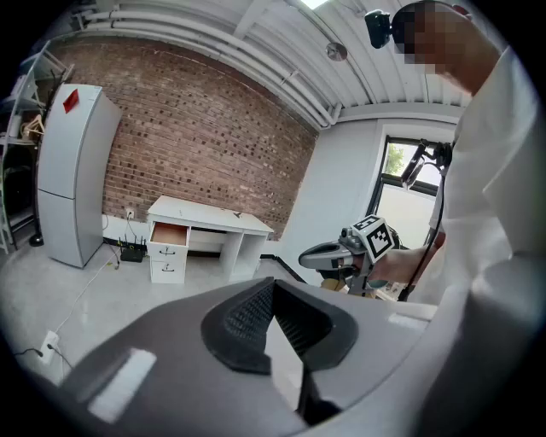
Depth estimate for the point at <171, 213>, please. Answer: The scene depth at the point at <171, 213> is 0.89 metres.
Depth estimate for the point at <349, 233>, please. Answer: The scene depth at the point at <349, 233> is 0.26 metres.
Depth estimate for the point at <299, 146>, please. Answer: The scene depth at the point at <299, 146> is 1.99 metres.
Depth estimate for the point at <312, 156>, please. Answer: The scene depth at the point at <312, 156> is 2.18 metres.
